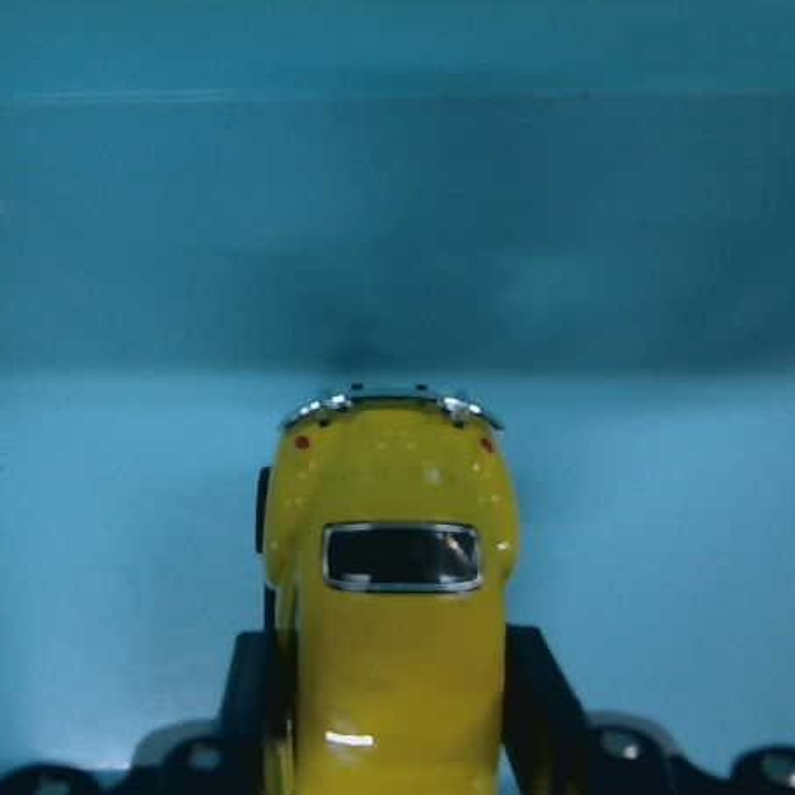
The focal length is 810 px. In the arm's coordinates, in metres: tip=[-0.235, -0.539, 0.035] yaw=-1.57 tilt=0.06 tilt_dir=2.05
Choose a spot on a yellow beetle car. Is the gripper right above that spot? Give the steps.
Yellow beetle car: at (386, 509)
Spot straight below the gripper: (388, 682)
Error right in the picture ≈ 0.000 m
Error up in the picture ≈ 0.039 m
Picture right, in the arm's axes = (cos(yaw), sin(yaw)) = (cos(-1.57), sin(-1.57)) = (0.001, -1.000)
Picture up, in the arm's axes = (-sin(yaw), cos(yaw)) = (1.000, 0.001)
Move = error right × picture right + error up × picture up = 0.000 × (0.001, -1.000) + 0.039 × (1.000, 0.001) = (0.039, 0.000) m
Target = tip + move = (-0.235, -0.539) + (0.039, 0.000) = (-0.196, -0.539) m
Distance to move = √(0.039² + 0.000²) = 0.039 m
Lined up (within 0.02 m)? 0.039 ≥ 0.02, so no
